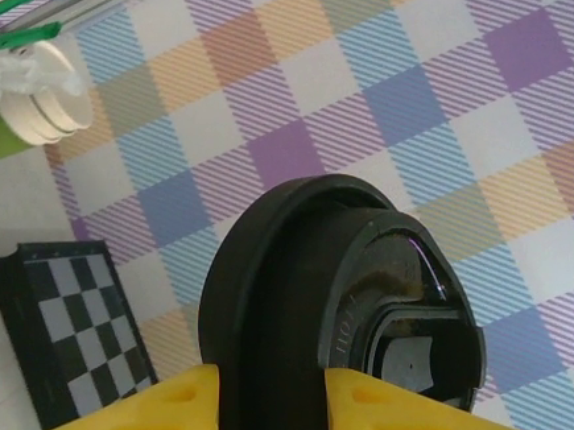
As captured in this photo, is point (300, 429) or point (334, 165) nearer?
point (300, 429)

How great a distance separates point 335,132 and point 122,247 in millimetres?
346

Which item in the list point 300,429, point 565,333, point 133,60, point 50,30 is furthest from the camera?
point 133,60

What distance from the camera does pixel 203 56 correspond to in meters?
0.744

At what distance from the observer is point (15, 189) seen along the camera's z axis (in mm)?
587

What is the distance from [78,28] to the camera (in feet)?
2.511

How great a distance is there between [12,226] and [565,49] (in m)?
0.716

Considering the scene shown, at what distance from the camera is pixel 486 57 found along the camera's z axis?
0.696 m

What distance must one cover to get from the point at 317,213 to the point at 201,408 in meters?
0.053

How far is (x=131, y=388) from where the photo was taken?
57.6 cm

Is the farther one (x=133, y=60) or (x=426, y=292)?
(x=133, y=60)

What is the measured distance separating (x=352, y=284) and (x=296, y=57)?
2.167ft

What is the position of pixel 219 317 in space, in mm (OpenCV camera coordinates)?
(-12, 18, 94)

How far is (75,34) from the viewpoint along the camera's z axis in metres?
0.769

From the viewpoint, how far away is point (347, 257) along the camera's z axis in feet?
0.327

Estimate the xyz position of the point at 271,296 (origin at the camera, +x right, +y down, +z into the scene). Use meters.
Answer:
(-0.003, 0.015, 0.097)

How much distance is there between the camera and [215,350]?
91 millimetres

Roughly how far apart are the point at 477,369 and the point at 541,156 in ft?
2.036

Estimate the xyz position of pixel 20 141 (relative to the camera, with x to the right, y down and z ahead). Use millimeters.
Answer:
(-244, -67, 463)

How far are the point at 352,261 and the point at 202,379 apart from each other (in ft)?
0.118

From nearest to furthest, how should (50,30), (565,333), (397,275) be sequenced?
1. (397,275)
2. (50,30)
3. (565,333)

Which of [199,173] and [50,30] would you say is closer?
[50,30]

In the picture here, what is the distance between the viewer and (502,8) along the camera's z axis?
0.695 metres
